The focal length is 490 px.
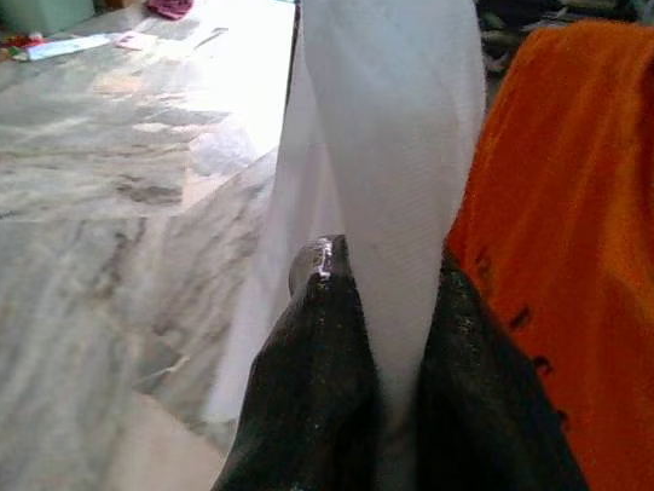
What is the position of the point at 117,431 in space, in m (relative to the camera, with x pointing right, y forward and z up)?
(-0.357, 0.837, -0.316)

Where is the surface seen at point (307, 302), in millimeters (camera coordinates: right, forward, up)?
(-3, 65, -8)

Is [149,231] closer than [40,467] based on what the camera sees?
No

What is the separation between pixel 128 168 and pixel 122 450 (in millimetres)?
758

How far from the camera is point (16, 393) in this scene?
34.07 inches

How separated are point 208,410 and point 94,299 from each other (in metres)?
0.353

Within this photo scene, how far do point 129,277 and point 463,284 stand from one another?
3.555 feet

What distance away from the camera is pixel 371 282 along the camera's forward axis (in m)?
0.063

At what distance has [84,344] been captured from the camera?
936 mm

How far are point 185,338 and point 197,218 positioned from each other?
0.344 m

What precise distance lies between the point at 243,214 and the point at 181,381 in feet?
1.510

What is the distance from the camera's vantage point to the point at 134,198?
1.228m

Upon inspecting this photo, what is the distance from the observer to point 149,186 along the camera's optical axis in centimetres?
126.1

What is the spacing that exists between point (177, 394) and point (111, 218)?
0.507 metres

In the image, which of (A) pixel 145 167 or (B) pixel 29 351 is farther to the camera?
(A) pixel 145 167

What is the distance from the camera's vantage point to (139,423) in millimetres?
846

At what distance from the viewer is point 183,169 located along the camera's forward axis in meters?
1.323

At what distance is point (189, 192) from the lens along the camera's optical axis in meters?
1.260

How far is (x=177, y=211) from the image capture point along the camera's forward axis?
1210 mm

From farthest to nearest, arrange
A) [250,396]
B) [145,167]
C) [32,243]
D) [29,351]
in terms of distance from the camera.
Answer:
1. [145,167]
2. [32,243]
3. [29,351]
4. [250,396]

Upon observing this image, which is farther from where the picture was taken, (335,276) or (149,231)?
(149,231)

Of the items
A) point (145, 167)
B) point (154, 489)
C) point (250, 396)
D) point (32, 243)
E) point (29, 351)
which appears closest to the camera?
point (250, 396)

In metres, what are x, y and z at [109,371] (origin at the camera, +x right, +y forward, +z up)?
(-0.401, 0.903, -0.233)
